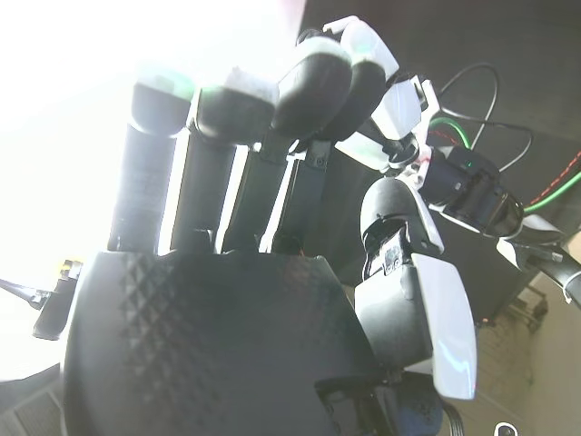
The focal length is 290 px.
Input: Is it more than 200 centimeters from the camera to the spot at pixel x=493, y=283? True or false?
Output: false
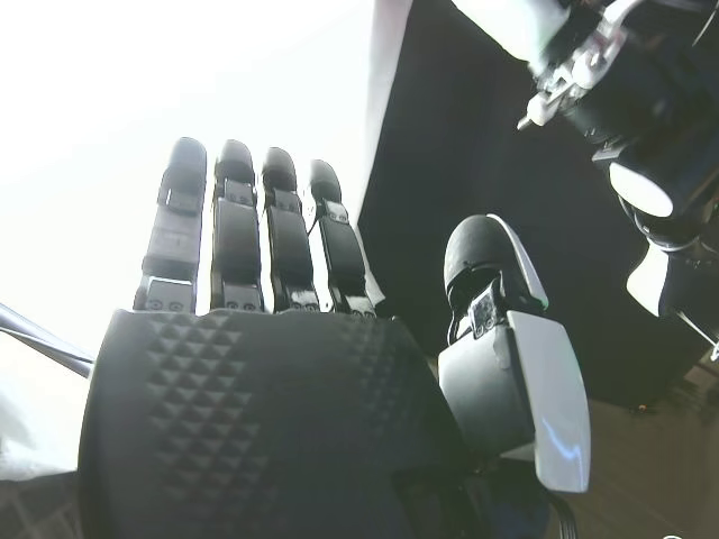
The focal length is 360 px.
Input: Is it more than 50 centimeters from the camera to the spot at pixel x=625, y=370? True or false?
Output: true
